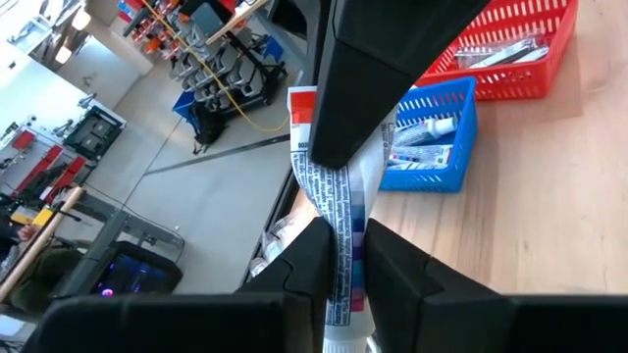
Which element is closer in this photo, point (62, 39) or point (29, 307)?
point (29, 307)

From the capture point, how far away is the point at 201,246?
2438 millimetres

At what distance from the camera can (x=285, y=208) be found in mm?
467

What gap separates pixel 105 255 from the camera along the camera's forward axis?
214.3 centimetres

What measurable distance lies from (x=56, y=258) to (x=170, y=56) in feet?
6.902

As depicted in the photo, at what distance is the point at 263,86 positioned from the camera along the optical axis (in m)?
3.124

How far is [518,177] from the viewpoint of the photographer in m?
0.282

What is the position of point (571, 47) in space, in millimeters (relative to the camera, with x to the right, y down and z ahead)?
(261, -136, 322)

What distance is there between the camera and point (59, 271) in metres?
2.626

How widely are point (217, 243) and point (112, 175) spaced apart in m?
3.765

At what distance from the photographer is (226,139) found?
336.6 centimetres

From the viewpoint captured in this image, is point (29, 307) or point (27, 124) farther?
point (27, 124)

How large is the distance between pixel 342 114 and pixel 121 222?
2.690m

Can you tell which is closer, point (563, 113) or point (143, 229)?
point (563, 113)

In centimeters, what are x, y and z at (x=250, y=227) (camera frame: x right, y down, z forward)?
(-44.7, 32.7, 214.8)

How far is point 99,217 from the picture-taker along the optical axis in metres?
2.312

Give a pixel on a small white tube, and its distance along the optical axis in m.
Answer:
(334,211), 0.097 m

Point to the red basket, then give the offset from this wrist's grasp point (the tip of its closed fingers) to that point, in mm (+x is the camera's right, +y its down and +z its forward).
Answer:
(530, 50), offset (215, -155, 222)

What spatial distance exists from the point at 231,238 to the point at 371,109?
2.280 m

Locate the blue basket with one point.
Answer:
(442, 147)
